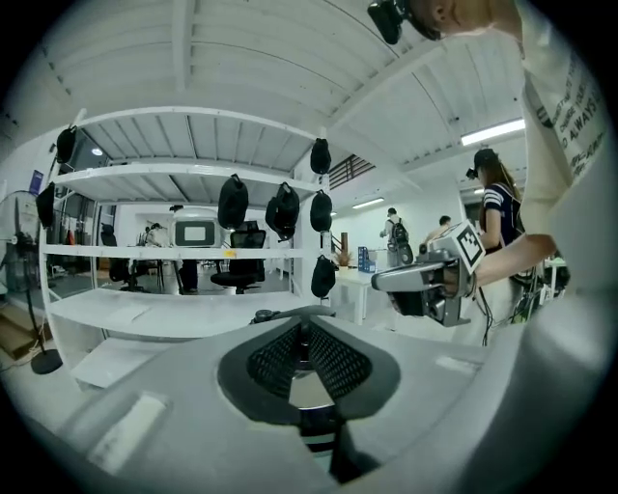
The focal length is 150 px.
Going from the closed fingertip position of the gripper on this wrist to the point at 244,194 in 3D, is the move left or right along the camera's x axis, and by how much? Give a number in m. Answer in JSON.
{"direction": "left", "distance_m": 0.291}

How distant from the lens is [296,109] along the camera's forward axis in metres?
1.498

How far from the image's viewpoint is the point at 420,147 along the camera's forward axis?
2.033m

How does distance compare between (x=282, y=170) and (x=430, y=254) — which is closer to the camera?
(x=430, y=254)

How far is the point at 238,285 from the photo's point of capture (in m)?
1.467

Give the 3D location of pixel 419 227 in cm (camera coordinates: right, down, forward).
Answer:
(312.8, -47.9, 338.5)

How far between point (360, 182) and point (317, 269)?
409.2cm

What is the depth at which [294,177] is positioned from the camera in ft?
4.903

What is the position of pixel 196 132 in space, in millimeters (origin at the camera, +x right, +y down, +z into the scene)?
(-782, -808, 744)

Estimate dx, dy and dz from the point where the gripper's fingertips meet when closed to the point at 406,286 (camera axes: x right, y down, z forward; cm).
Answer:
(12.8, 0.3, 6.1)

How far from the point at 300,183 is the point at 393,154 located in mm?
2823

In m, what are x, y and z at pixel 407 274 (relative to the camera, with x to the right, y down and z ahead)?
(0.136, 0.040, 0.170)

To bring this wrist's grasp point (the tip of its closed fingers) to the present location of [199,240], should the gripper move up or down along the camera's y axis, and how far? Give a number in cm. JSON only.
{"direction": "up", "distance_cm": 7.6}

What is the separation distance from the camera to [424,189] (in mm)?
3250

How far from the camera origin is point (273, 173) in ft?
4.692

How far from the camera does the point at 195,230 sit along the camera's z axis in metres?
0.740

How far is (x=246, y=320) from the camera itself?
0.774 metres

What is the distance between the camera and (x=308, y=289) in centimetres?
133.0

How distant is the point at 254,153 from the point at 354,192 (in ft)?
13.895

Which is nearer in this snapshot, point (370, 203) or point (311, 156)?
point (311, 156)

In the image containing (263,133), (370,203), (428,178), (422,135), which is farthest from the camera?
(370,203)

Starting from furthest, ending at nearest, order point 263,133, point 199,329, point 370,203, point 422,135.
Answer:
1. point 370,203
2. point 422,135
3. point 263,133
4. point 199,329

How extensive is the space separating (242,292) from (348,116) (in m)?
2.591

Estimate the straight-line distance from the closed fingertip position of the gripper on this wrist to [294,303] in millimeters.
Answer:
1090

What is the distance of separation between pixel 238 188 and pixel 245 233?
1.414 metres

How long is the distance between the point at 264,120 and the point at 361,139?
2041 mm

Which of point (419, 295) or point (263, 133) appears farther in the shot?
point (263, 133)
